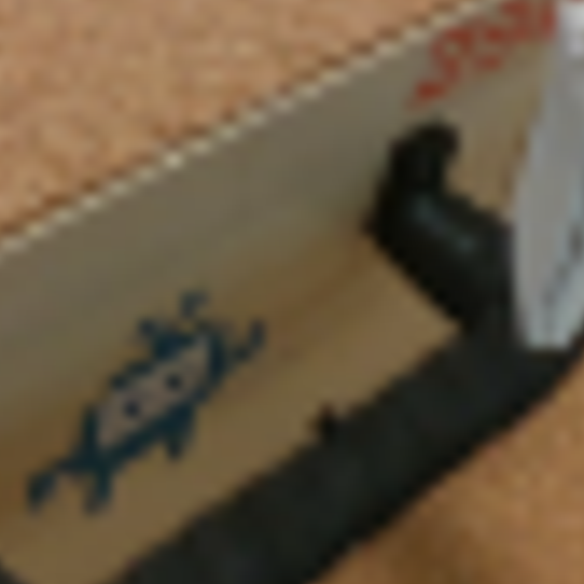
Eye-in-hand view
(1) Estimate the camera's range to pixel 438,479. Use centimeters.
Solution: 38.0 cm.
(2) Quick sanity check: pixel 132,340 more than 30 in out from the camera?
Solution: Nope
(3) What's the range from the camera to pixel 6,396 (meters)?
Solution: Roughly 0.351 m.
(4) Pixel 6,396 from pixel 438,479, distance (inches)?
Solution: About 4.4 in, straight-line.
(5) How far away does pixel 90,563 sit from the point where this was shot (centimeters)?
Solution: About 45.0 cm from the camera.
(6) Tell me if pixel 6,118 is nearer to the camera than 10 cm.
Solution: Nope
